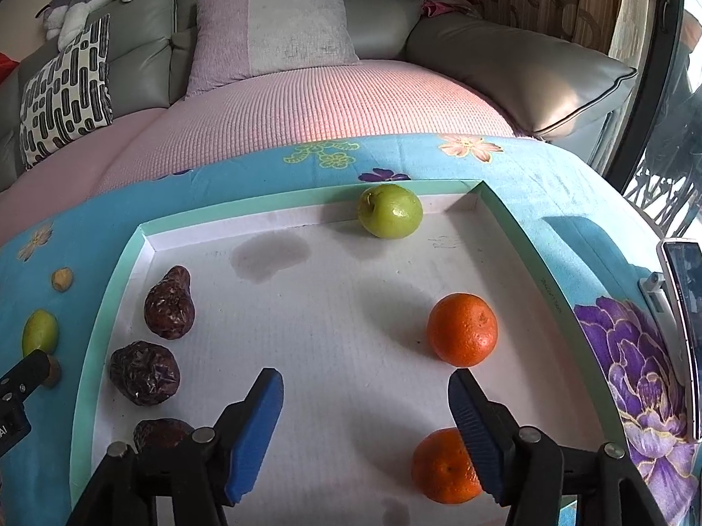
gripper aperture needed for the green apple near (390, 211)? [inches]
Close to 1.8 in.
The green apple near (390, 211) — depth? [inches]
7.7 in from the camera.
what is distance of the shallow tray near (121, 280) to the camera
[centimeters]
18.0 cm.
